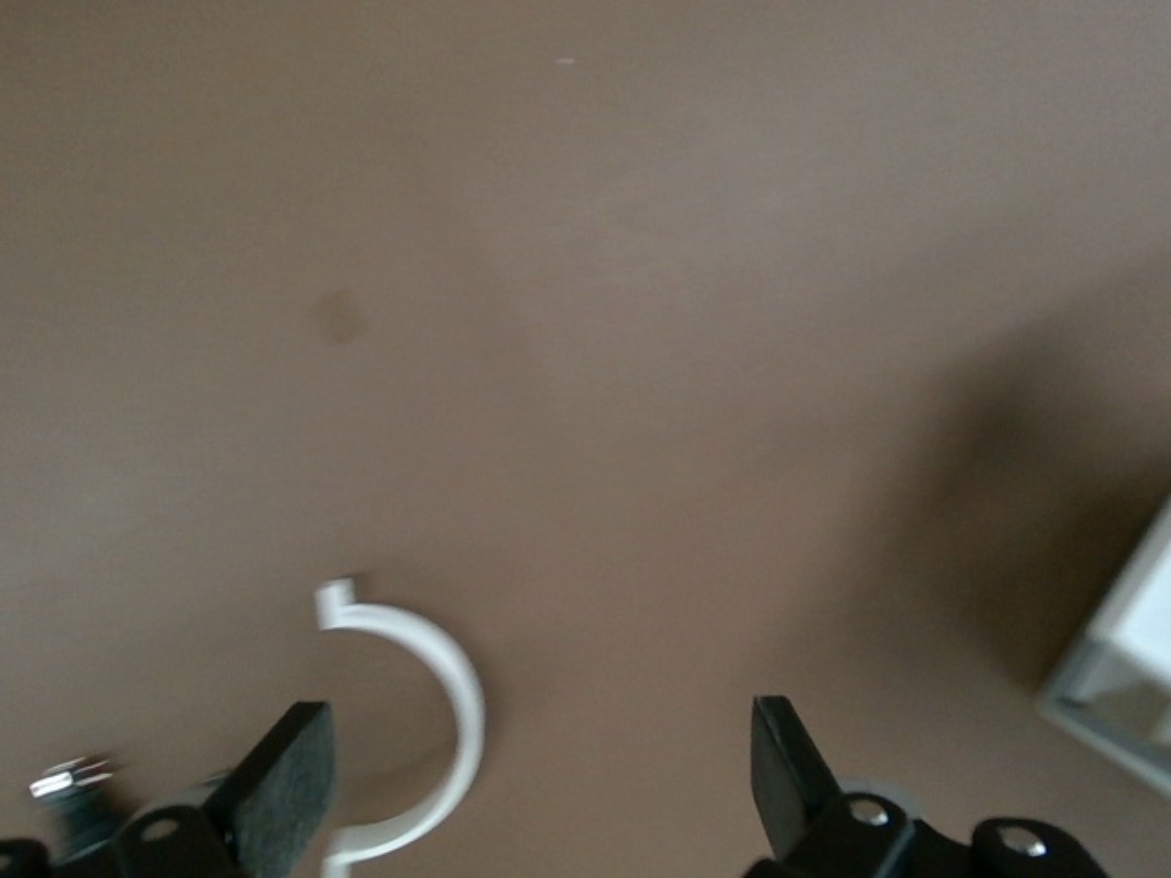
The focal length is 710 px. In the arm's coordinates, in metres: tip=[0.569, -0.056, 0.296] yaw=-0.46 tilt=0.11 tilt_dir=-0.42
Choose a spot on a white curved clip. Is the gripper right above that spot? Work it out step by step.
White curved clip: pixel (372, 840)
Where the gripper would land: (526, 504)
Offset right in the picture: about -0.107 m
Offset up in the picture: about -0.215 m
Picture right, in the arm's axes = (cos(yaw), sin(yaw)) = (cos(-0.46), sin(-0.46)) = (0.896, -0.444)
Picture up, in the arm's axes = (-sin(yaw), cos(yaw)) = (0.444, 0.896)
Move = offset right * picture right + offset up * picture up = -0.107 * (0.896, -0.444) + (-0.215) * (0.444, 0.896) = (-0.191, -0.145) m
Target = tip + move = (0.569, -0.056) + (-0.191, -0.145) = (0.378, -0.201) m
Length of the move = sqrt((-0.191)^2 + (-0.145)^2) = 0.240 m
Lined up (within 0.02 m)? 0.240 >= 0.02, so no
